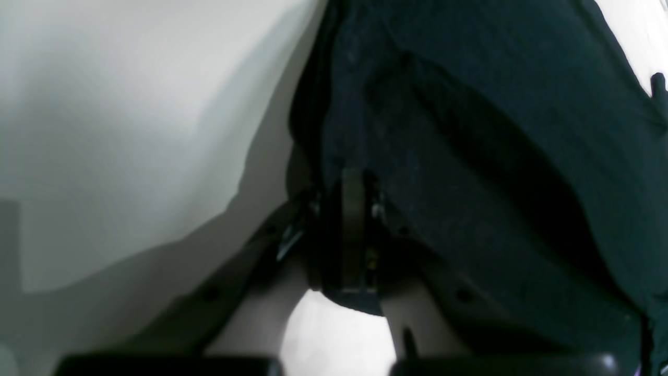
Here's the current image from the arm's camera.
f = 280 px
Query: Compute the depth of pixel (59,338) in camera coordinates.
Result: Around 90 mm.
Query: Depth reading at pixel (122,202)?
Result: Pixel (122,202) sits about 100 mm away.
Query: Pixel (40,61) is how far from pixel (197,245)?
Result: Best guess: 81 mm.
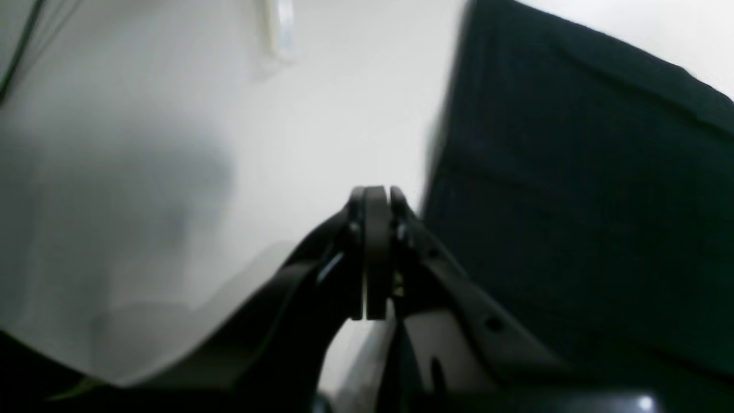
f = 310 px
Query: Compute the depth of pixel (532,213) in camera coordinates.
Result: Around 215 mm.
Query: Depth reading at pixel (416,164)?
Result: Pixel (416,164) sits about 216 mm away.
Query: Pixel (134,254) is how far from pixel (334,207)?
Result: Best guess: 132 mm.
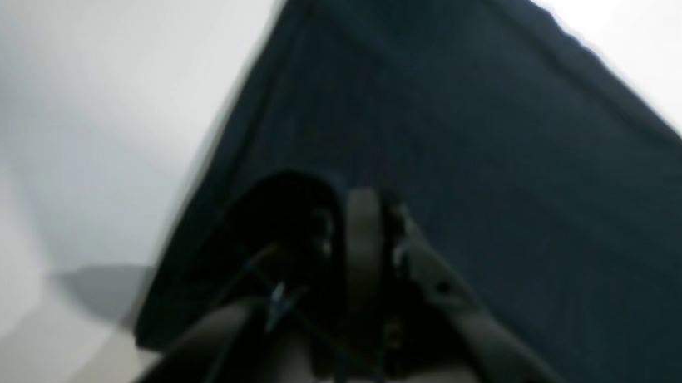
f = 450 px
Query: Compute the depth of pixel (638,165) in camera coordinates.
Result: Around 346 mm.
Query: Depth reading at pixel (628,222)?
Result: Pixel (628,222) sits about 319 mm away.
Query: Pixel (670,244) is how far from pixel (408,15)?
Result: Best guess: 262 mm.
